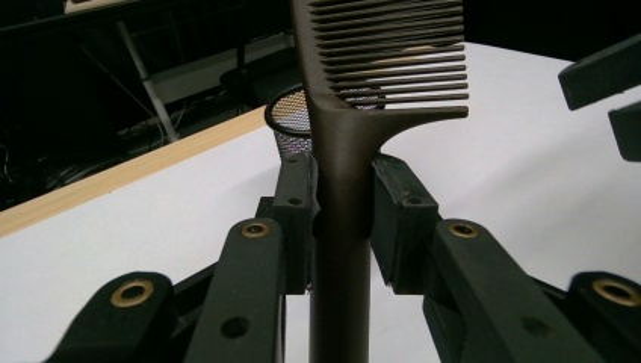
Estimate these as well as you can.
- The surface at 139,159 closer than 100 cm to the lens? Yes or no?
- yes
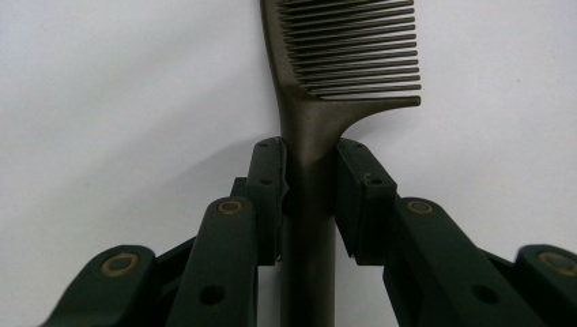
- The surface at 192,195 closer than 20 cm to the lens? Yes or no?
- yes
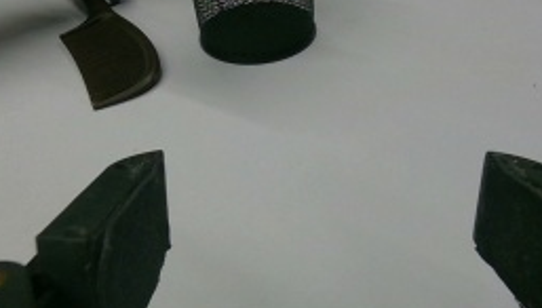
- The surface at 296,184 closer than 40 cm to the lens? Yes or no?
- yes
